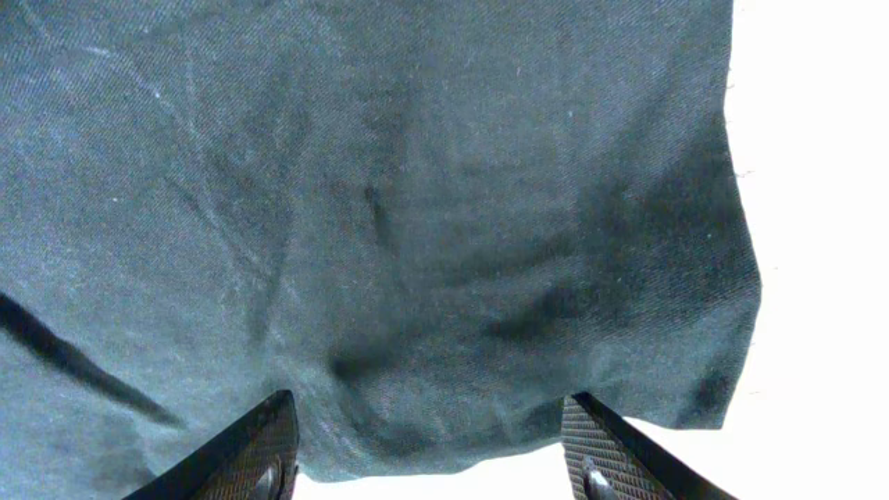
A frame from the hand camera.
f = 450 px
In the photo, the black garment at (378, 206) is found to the left of the gripper.
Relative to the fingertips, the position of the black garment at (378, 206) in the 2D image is higher.
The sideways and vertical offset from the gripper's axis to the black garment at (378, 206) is 0.013 m left and 0.039 m up.
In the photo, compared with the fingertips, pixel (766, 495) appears lower.
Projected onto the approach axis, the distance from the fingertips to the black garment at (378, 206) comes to 0.020 m.
